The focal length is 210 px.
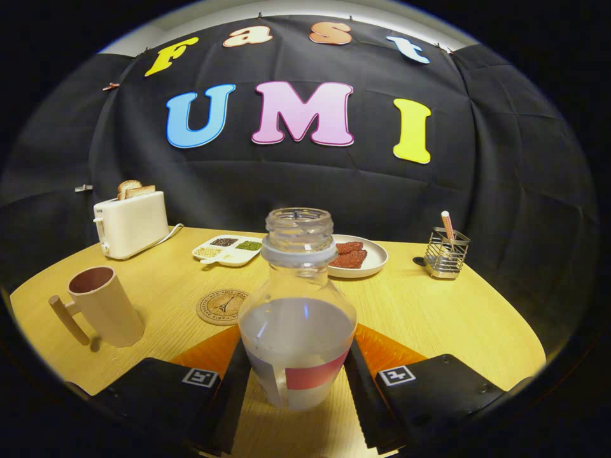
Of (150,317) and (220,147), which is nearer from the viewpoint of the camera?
(150,317)

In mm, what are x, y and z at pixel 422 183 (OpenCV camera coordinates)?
(421, -192, 652)

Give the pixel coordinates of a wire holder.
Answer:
[445,253]

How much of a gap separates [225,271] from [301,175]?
44.2 centimetres

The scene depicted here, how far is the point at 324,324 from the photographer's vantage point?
87mm

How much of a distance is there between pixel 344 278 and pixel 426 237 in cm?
52.8

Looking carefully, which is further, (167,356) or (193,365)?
(167,356)

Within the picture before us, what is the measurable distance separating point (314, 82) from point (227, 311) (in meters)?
0.805

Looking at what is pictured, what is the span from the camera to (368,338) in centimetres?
10.7

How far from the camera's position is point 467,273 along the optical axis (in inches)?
14.75

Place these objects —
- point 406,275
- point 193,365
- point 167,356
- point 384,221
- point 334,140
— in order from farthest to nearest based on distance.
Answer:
point 384,221 → point 334,140 → point 406,275 → point 167,356 → point 193,365

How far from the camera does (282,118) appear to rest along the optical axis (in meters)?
0.608

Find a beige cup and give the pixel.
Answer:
(103, 306)

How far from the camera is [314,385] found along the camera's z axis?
0.090 meters

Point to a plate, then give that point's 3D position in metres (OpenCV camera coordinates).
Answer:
(373,258), at (0.151, 0.074, 0.439)

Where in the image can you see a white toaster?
[131,223]

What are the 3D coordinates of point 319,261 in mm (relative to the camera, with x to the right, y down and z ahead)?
(6, 16, 85)

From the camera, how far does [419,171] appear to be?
641 millimetres

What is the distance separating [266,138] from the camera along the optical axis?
62.9cm

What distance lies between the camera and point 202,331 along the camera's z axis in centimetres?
20.2

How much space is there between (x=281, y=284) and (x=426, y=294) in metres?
0.330

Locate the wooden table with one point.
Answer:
(435, 312)

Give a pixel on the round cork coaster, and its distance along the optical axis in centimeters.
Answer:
(222, 306), 24.4 centimeters
